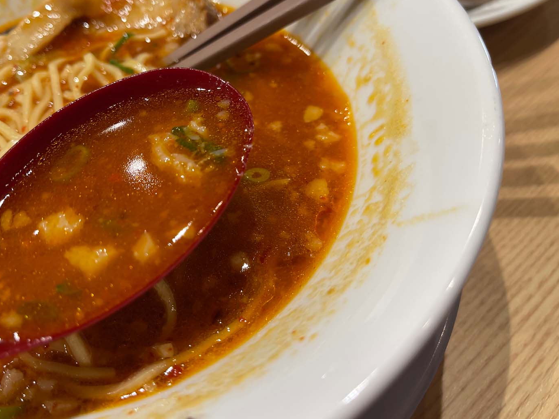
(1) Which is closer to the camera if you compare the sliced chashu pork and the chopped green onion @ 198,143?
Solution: The chopped green onion.
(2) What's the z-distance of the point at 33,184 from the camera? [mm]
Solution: About 138 mm.
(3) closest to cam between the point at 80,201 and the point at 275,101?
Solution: The point at 80,201.
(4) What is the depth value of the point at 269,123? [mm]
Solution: About 161 mm.
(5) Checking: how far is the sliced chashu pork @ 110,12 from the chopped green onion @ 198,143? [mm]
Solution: About 84 mm.
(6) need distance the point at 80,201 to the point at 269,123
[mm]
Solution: About 53 mm.
